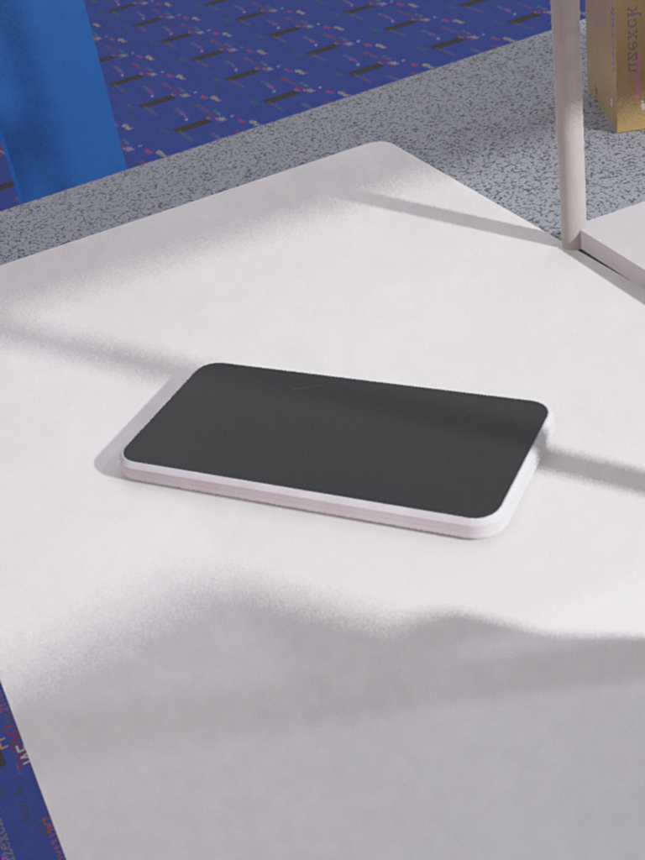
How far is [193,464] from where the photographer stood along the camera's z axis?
431 mm

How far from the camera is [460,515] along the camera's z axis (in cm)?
38.6

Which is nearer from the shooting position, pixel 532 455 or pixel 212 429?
pixel 532 455

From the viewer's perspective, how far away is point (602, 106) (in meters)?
0.661

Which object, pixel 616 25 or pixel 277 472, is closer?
pixel 277 472

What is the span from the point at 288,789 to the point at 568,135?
12.07 inches

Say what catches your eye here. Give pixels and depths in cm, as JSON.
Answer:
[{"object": "phone", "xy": [346, 447], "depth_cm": 42.6}]

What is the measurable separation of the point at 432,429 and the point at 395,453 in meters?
0.018

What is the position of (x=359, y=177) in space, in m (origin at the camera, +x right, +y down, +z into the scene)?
(0.019, -0.131, 0.637)

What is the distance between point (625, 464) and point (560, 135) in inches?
6.61

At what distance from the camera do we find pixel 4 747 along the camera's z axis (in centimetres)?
123.7

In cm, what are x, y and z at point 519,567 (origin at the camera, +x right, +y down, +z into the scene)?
(6.0, 4.2, 37.4)

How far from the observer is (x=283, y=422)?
445 mm

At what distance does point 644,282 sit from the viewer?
1.631 feet

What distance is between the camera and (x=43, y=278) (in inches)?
23.40

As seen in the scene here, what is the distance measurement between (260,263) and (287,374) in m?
0.116

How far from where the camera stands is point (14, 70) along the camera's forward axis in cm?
196.4

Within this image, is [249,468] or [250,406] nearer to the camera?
[249,468]
